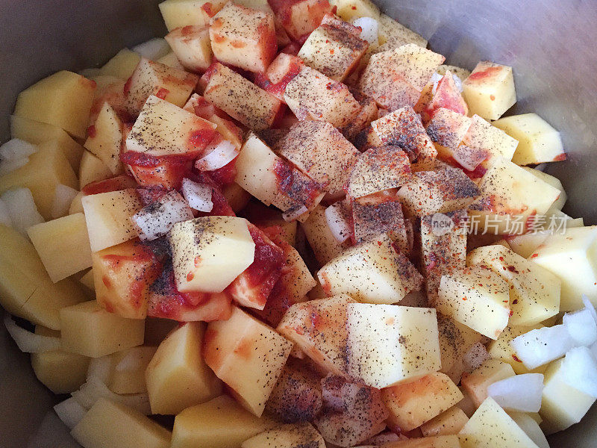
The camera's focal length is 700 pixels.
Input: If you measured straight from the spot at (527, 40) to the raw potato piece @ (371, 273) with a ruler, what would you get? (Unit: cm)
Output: 10.3 centimeters.
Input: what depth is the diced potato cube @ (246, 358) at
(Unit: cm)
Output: 18.9 centimeters.
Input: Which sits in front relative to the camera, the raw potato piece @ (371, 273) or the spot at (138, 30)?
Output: The raw potato piece @ (371, 273).
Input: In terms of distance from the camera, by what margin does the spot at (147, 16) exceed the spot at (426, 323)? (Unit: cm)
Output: 5.9 centimeters.
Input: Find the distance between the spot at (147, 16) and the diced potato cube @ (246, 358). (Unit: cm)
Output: 13.1 centimeters.
